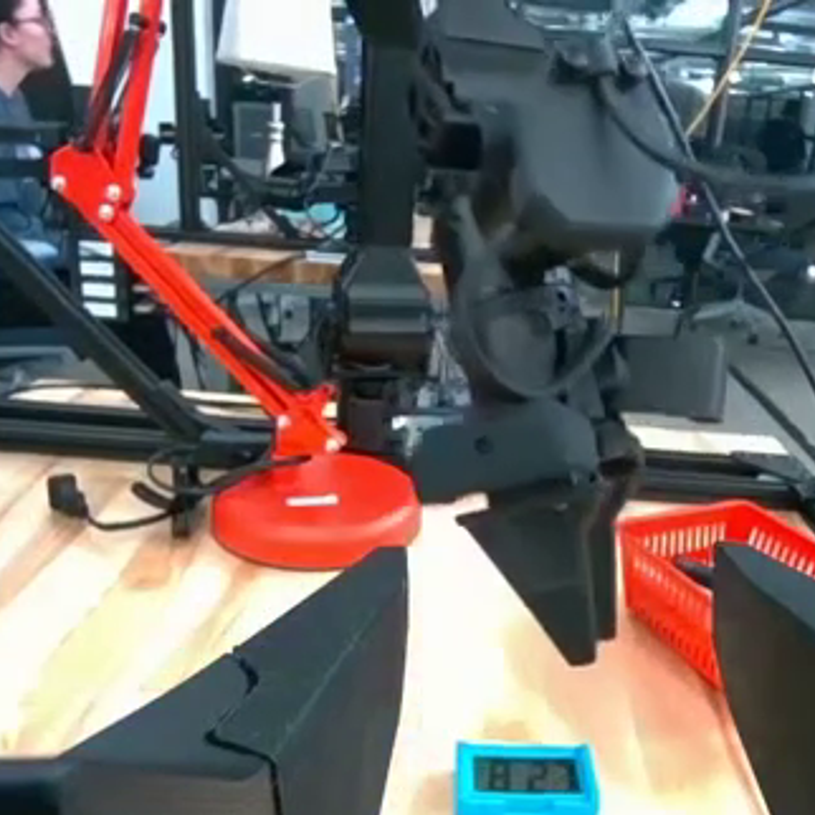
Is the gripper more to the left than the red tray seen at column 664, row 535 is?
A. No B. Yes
B

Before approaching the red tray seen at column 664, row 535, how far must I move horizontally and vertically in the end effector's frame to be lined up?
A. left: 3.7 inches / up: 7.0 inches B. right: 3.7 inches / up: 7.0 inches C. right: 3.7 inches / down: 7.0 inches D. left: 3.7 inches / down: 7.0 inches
C

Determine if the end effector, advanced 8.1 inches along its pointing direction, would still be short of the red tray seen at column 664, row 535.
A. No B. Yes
B

